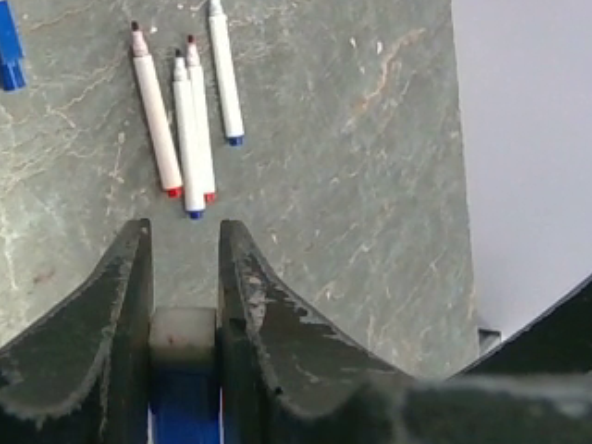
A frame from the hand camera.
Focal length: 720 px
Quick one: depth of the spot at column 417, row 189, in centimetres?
64.9 centimetres.
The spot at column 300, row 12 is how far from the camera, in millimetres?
471 millimetres.
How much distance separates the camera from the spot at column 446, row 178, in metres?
0.711 metres.
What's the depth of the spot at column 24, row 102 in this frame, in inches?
11.1 inches.
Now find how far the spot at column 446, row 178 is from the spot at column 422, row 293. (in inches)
4.7 inches.
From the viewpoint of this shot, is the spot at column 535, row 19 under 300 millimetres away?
No.
